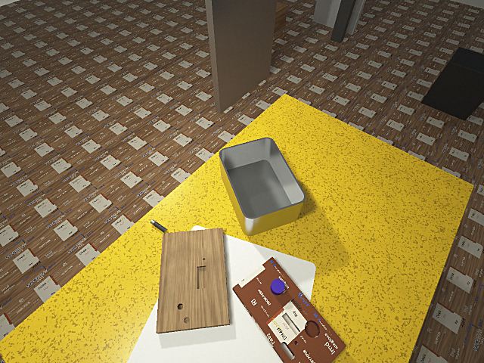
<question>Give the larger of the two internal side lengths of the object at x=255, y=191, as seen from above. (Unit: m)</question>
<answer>0.190 metres.</answer>
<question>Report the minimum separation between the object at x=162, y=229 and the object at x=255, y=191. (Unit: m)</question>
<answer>0.160 metres.</answer>
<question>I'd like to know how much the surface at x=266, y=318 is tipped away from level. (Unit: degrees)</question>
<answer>0 deg.</answer>
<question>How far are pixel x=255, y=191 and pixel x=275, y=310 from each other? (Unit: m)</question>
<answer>0.274 metres.</answer>
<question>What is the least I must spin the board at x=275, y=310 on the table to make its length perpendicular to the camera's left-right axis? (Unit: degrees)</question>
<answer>38 deg.</answer>
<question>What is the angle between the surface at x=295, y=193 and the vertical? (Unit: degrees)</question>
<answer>0 deg.</answer>
